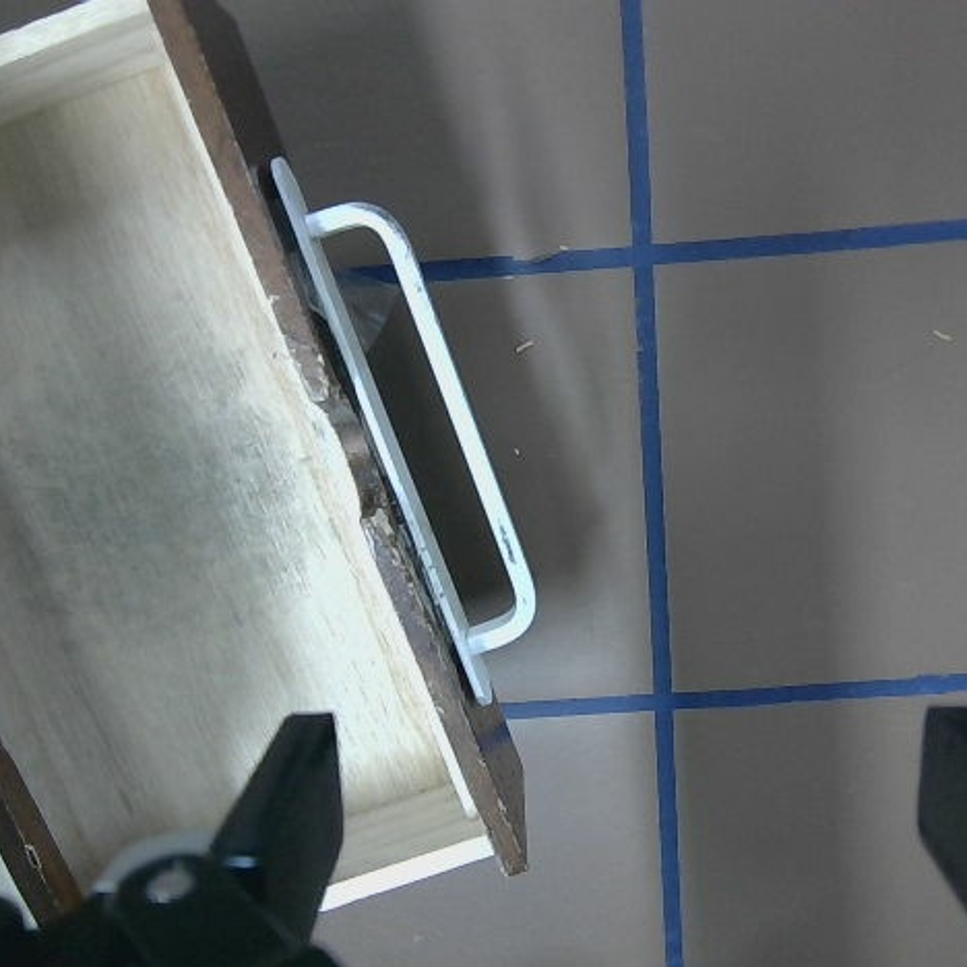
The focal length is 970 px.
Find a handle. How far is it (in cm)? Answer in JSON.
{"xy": [317, 226], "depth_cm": 31.4}
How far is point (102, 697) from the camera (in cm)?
38.7
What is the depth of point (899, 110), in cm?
44.7
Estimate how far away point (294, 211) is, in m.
0.307
